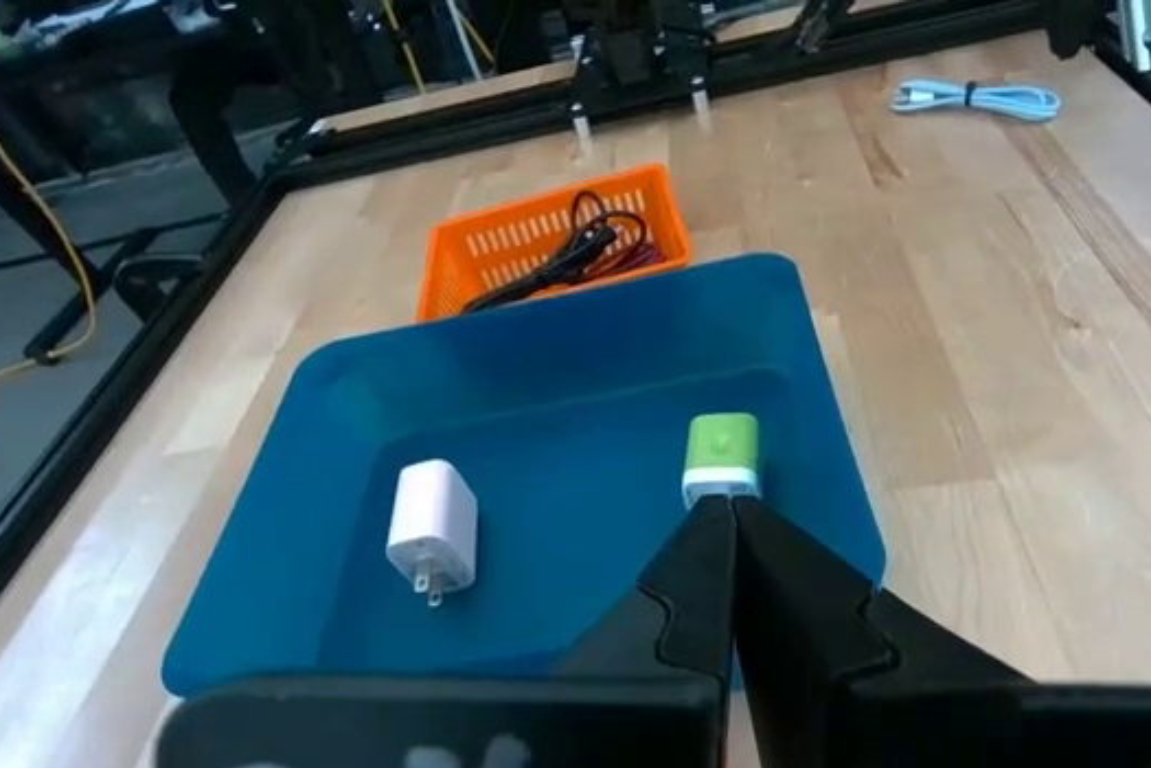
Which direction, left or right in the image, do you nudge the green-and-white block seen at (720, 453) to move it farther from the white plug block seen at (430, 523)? right
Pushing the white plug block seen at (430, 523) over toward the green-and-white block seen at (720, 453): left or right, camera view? right
